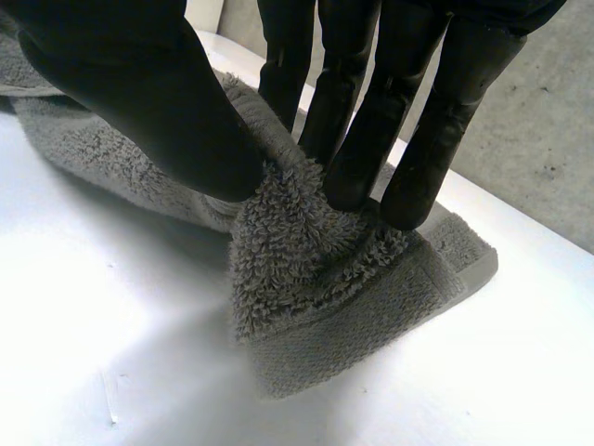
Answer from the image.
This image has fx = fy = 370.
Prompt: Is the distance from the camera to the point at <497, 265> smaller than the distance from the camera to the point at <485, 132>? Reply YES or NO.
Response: YES

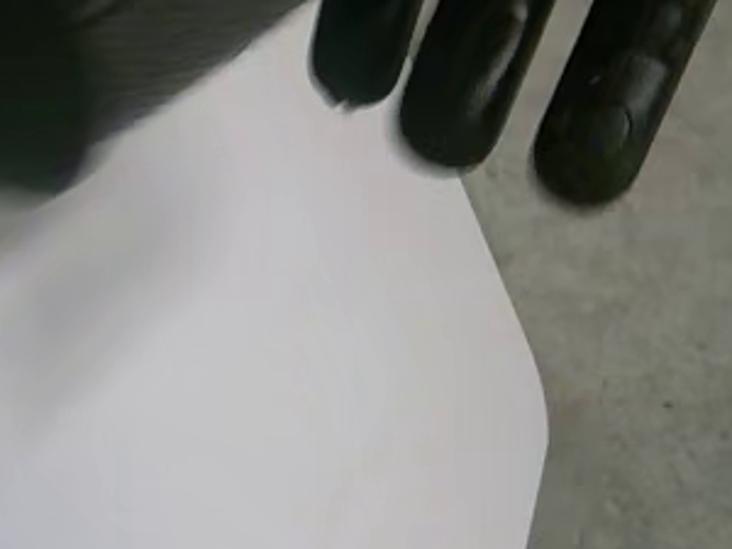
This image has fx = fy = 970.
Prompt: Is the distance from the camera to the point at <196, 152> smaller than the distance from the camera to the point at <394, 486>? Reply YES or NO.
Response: YES

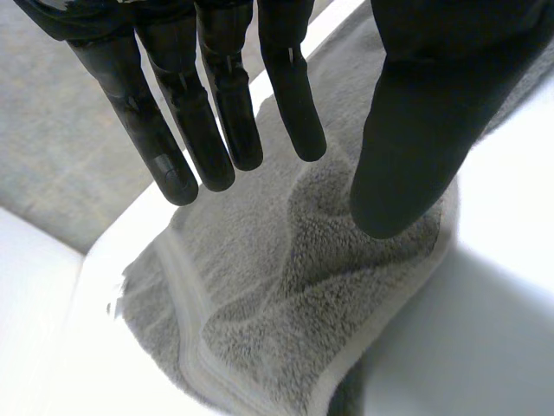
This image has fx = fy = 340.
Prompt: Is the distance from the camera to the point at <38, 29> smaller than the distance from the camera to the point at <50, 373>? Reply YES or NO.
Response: NO

